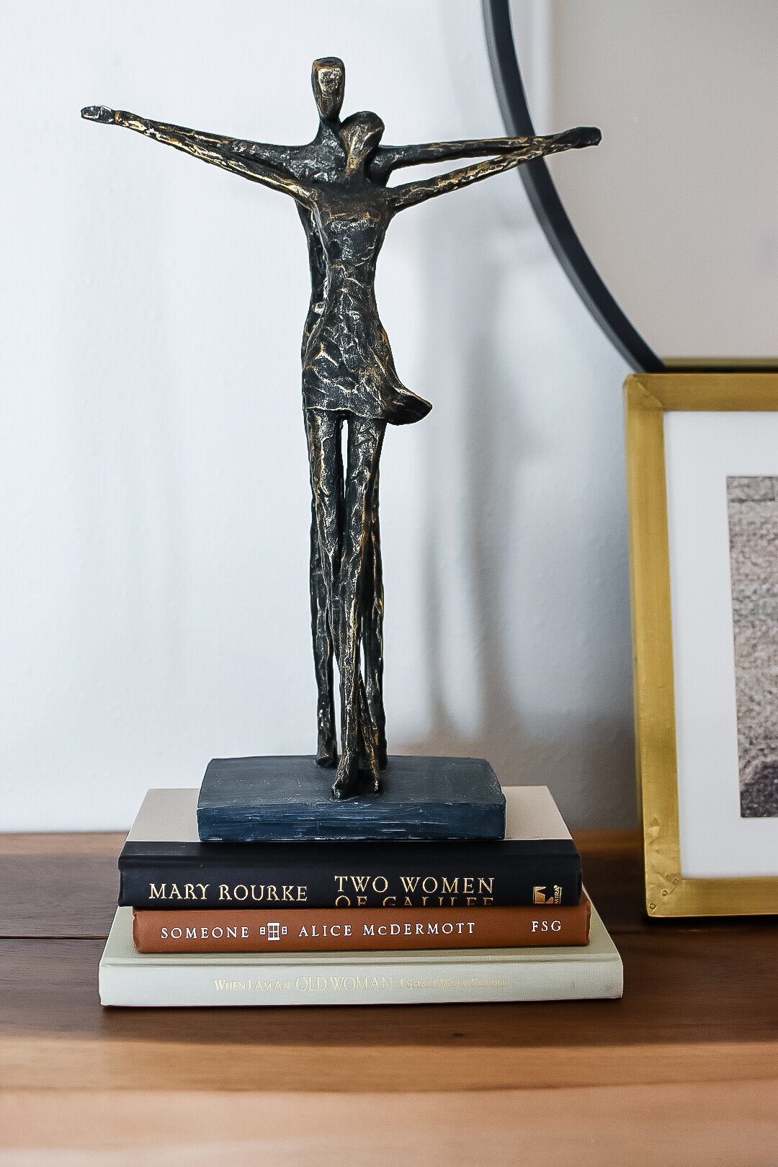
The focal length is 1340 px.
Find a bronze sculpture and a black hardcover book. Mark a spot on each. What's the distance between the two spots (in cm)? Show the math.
Bronze sculpture: pixel (350, 372), depth ≈ 64.0 cm
Black hardcover book: pixel (346, 864), depth ≈ 63.0 cm
Offset across the image ≈ 23.3 cm
Depth offset = 64.0 - 63.0 = 1.0 cm
Distance = √(offset across the image² + depth offset²) = √(23.3² + 1.0²) = 23.3 cm
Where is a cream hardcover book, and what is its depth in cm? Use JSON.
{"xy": [358, 973], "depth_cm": 61.7}
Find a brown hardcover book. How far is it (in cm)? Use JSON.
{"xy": [361, 928], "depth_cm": 63.2}
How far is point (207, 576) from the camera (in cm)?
81.5
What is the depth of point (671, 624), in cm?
72.1
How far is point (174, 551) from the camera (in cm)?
81.1
